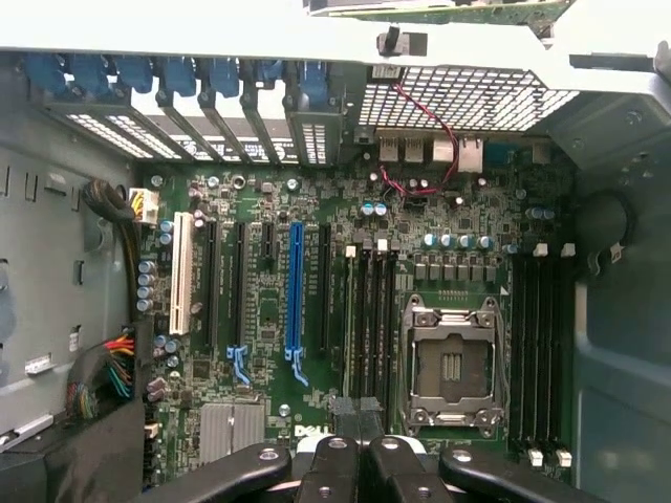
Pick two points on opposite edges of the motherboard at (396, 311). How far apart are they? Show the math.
Physical size: about 30.7 cm
Edges: (147, 316), (563, 308)
Size in the image = sqrt((563 - 147)^2 + (316 - 308)^2) = 416 px
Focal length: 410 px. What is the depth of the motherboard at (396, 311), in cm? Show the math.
Distance from the camera = focal length * physical size / size in the image = 410 * 30.7 / 416 = 30.3 cm
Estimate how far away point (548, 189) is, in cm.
31.0
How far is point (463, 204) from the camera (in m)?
0.308
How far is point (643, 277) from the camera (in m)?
0.244
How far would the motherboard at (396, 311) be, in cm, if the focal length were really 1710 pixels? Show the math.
Distance from the camera = focal length * physical size / size in the image = 1710 * 30.7 / 416 = 126.2 cm
